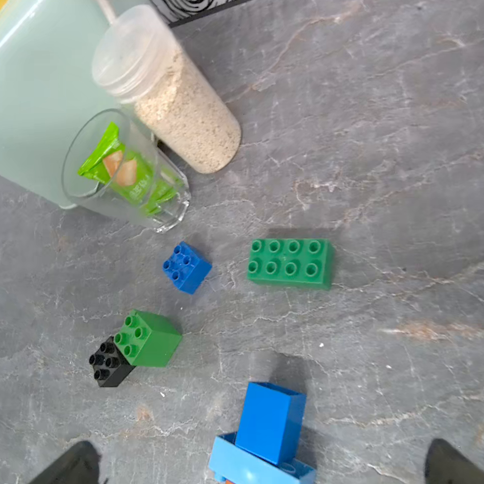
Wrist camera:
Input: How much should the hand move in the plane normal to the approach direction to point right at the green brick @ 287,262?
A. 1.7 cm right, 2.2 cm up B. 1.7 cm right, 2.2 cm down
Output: B
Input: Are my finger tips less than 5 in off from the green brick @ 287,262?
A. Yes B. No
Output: B
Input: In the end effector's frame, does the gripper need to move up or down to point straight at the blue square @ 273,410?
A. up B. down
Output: B
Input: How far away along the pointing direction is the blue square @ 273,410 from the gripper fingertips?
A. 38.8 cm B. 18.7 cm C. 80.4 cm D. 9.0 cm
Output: D
